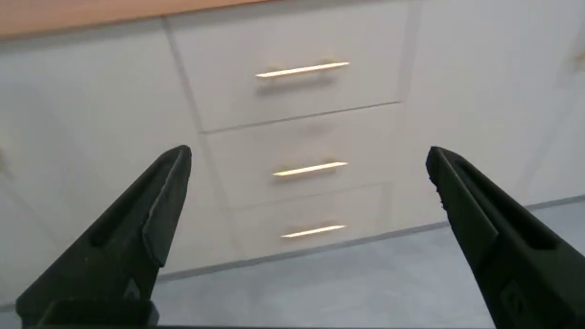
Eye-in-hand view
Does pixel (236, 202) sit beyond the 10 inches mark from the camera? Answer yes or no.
yes
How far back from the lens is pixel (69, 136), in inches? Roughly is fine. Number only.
22
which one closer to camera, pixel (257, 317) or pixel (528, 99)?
pixel (528, 99)
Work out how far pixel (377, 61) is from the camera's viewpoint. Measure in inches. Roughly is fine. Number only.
23
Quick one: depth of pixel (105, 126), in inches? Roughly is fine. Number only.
22
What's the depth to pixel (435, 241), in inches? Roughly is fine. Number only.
40
